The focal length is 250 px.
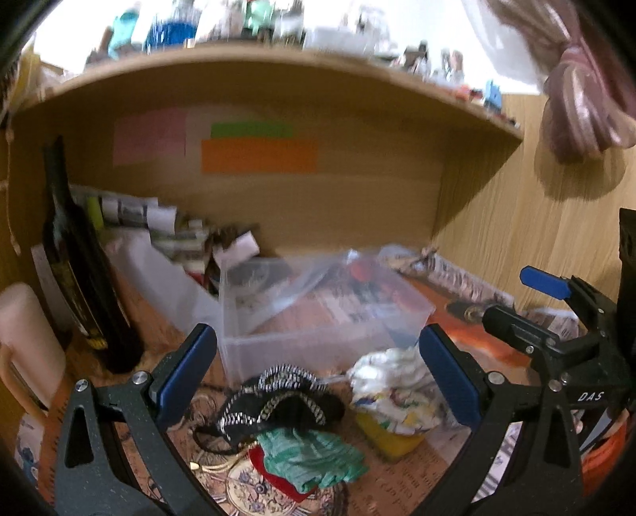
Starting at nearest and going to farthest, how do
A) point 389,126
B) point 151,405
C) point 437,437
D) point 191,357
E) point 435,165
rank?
point 151,405 < point 191,357 < point 437,437 < point 389,126 < point 435,165

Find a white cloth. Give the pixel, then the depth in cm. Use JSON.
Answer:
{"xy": [390, 364], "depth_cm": 23.6}

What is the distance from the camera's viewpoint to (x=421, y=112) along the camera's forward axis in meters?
0.32

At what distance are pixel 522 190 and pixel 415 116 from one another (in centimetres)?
24.5

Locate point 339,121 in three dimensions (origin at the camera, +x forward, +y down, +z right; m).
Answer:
(0.402, -0.249, 0.040)

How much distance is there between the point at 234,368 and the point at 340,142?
405mm

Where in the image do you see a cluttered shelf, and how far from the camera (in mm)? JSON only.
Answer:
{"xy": [278, 59], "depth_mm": 162}

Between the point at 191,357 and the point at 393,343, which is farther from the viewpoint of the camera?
the point at 393,343

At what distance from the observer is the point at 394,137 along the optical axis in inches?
17.55

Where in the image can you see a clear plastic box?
(318,317)

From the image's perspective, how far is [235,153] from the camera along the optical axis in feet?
1.23

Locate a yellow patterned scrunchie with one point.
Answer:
(397,404)

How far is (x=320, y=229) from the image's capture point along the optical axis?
19.05 inches

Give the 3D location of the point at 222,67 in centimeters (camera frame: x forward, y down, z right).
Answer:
(16.8, -18.1, -9.1)

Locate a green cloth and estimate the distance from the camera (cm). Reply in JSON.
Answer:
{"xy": [313, 456], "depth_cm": 13.6}

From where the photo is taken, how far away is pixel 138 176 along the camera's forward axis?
0.33 metres

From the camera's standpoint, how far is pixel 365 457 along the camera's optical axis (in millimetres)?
162

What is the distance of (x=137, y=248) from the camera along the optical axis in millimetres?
250

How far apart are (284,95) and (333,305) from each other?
0.34 m

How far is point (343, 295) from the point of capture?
0.42m

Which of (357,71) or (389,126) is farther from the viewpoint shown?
(389,126)

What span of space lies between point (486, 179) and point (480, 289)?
23.1 centimetres

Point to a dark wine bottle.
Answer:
[80,270]
